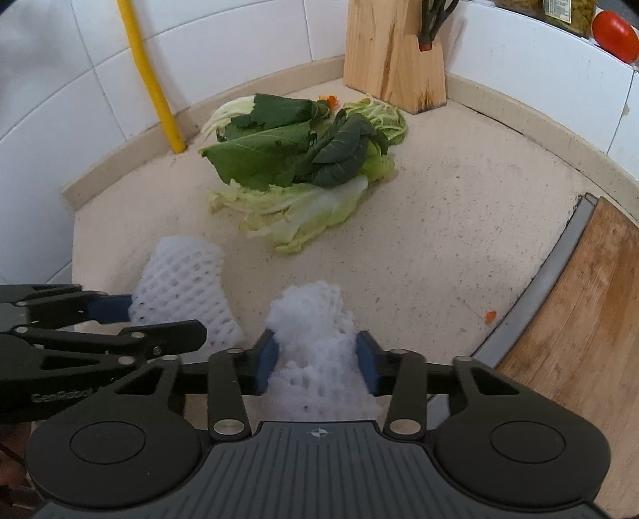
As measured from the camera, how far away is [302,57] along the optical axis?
0.391 meters

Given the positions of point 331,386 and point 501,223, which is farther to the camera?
point 501,223

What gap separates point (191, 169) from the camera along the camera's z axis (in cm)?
31.4

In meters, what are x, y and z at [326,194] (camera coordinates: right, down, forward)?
(0.004, -0.061, 0.232)

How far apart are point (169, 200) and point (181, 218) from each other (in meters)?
0.042

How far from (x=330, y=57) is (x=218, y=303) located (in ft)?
1.510

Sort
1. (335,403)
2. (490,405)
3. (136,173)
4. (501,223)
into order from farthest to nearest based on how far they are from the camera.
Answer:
(136,173)
(501,223)
(335,403)
(490,405)

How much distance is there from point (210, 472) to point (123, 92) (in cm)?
42.8

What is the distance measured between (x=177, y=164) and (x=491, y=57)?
0.434m

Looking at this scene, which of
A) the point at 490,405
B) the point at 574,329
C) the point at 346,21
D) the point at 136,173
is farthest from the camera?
the point at 346,21

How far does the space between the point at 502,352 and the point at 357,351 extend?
10.2 centimetres

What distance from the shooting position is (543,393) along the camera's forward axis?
4.67 inches

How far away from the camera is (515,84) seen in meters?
0.270

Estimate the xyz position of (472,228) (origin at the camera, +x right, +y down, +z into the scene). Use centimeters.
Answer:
(12.0, -3.4, 21.6)

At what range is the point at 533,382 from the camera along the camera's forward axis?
0.406 ft

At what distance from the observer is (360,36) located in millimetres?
310

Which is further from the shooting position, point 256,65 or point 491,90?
point 256,65

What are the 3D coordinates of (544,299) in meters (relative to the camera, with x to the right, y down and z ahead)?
(0.157, 0.019, 0.167)

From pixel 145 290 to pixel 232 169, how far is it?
0.411 ft

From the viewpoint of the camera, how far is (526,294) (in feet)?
0.567

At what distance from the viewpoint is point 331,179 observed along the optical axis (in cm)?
20.4

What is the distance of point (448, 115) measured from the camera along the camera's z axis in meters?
0.332

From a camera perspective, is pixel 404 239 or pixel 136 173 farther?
pixel 136 173
